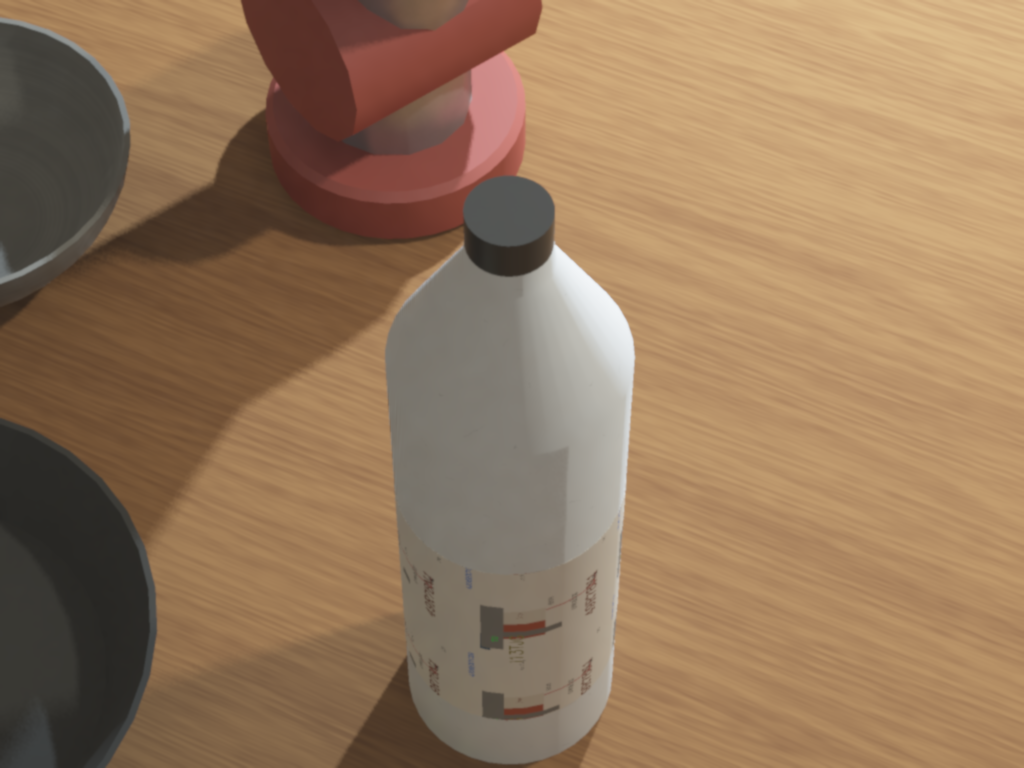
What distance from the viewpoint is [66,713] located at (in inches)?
39.27

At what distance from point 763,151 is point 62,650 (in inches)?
17.10

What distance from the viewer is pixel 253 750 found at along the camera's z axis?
3.254 ft

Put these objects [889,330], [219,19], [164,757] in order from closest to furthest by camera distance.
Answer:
[164,757] → [889,330] → [219,19]

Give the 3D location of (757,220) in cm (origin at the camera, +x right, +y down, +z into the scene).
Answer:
(12.2, -8.1, 116.1)

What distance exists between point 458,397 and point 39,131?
46.0 cm

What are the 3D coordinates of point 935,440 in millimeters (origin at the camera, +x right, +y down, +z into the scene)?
(196, 26, 1084)

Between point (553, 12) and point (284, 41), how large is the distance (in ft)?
0.66

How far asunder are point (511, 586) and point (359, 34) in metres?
0.30

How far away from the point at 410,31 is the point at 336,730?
0.32 m

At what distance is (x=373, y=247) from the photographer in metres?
1.15

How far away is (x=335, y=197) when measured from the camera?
1.13 meters

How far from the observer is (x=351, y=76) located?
3.447 feet

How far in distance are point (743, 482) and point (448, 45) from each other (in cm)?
24.2

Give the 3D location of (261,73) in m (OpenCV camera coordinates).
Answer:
(-0.131, -0.162, 1.219)

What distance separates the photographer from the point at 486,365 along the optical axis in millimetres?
785

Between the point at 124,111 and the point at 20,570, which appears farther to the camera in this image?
the point at 124,111

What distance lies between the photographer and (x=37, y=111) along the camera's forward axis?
1.18 meters

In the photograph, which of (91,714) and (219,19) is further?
(219,19)

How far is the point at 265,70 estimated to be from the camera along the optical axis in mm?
1221

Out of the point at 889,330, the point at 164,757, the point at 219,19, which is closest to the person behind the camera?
the point at 164,757

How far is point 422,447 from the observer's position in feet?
2.68
